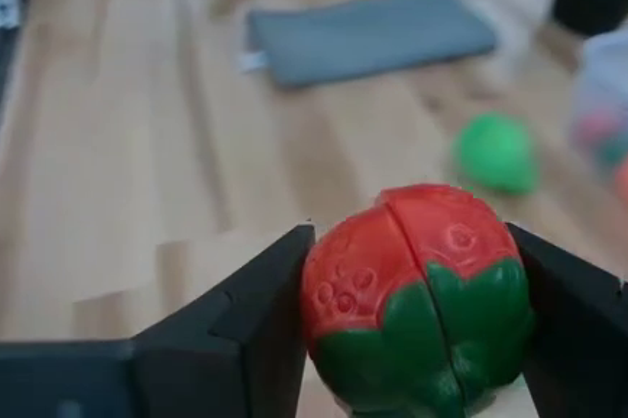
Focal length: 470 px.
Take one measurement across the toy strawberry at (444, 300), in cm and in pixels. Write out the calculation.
Physical size ≈ 4.0 cm
Edge pixels: (301, 300), (530, 300)
Size in the image = 530 − 301 = 229 px
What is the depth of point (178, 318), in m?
0.064
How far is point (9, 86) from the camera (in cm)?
35.7
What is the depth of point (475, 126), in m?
0.336
